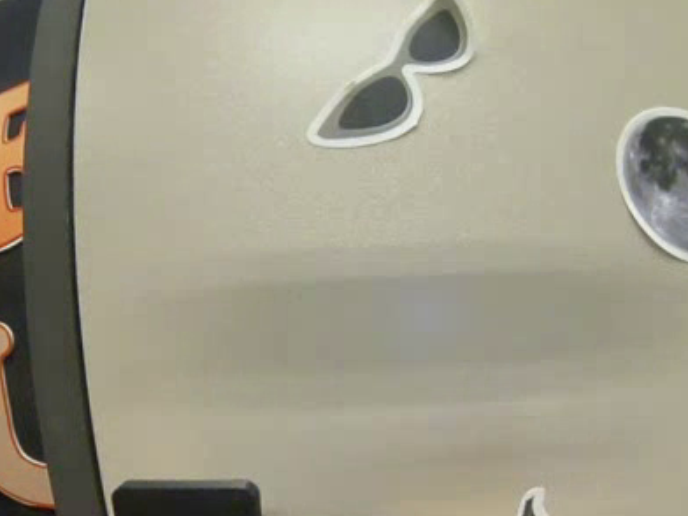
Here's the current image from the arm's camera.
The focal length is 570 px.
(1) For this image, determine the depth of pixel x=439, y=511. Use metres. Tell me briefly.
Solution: The distance between the lens and pixel x=439, y=511 is 0.125 m.
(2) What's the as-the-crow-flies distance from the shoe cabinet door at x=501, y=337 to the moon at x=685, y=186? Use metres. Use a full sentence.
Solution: The 3D distance between the shoe cabinet door at x=501, y=337 and the moon at x=685, y=186 comes to 0.071 m.
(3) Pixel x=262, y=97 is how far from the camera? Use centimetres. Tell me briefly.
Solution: Looking through the camera, pixel x=262, y=97 is about 14.3 cm away.
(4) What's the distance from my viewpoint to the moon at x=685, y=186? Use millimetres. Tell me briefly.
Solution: The moon at x=685, y=186 sits 134 mm from the camera.
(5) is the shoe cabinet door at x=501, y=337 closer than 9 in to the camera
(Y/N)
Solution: Y.
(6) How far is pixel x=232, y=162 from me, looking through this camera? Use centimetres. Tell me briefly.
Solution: The camera sees pixel x=232, y=162 at a depth of 14.0 cm.
